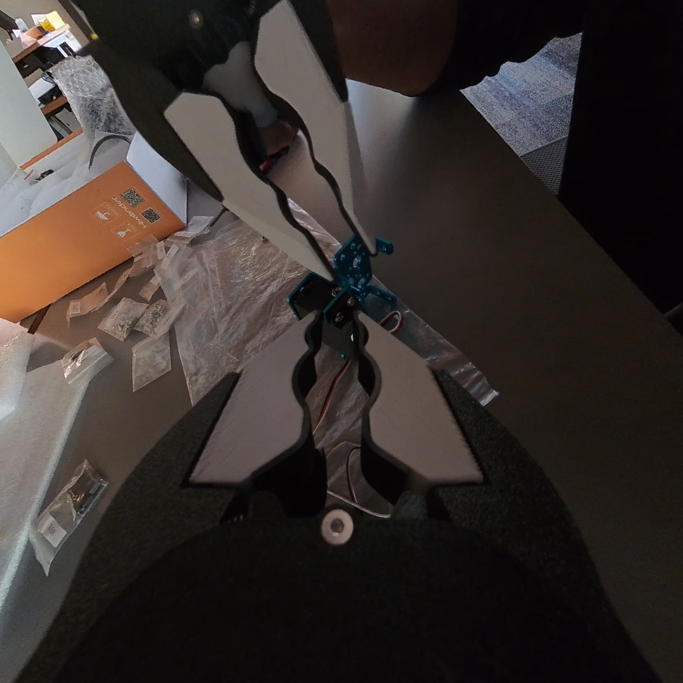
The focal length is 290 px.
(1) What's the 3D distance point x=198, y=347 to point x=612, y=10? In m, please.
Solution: Roughly 0.35 m.
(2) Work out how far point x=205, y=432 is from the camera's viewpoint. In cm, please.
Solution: Roughly 7 cm.
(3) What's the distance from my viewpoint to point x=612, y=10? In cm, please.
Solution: Roughly 16 cm.
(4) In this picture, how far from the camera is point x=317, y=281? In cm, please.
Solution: Roughly 17 cm.
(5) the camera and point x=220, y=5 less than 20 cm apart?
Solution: Yep.
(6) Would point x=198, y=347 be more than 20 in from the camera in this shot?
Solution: Nope.
